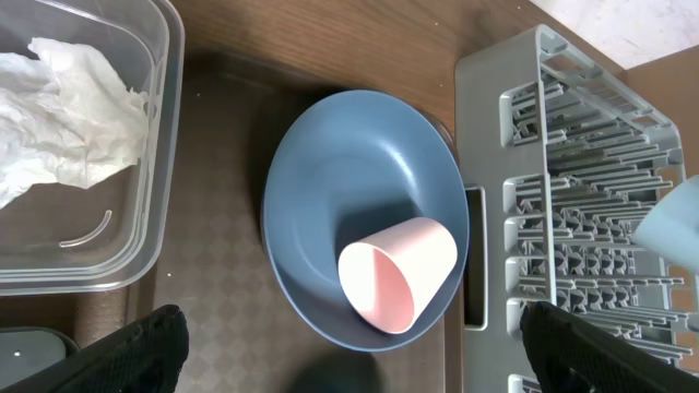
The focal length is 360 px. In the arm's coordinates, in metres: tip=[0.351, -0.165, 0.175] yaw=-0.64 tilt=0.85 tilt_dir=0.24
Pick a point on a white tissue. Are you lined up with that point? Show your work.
White tissue: pixel (73, 119)
Where the gripper would land if it went straight down: (193, 280)
Error right in the image ≈ -0.071 m
Error up in the image ≈ 0.078 m
Image right, in the arm's axes = (cos(yaw), sin(yaw)) = (cos(-0.64), sin(-0.64)) = (0.802, -0.597)
Image up, in the arm's axes = (-sin(yaw), cos(yaw)) = (0.597, 0.802)
Move = error right × image right + error up × image up = -0.071 × (0.802, -0.597) + 0.078 × (0.597, 0.802) = (-0.010, 0.105) m
Target = tip + move = (0.351, -0.165) + (-0.010, 0.105) = (0.341, -0.060) m
Length of the move = √((-0.010)² + 0.105²) = 0.105 m
Lined up (within 0.02 m)? 0.105 ≥ 0.02, so no
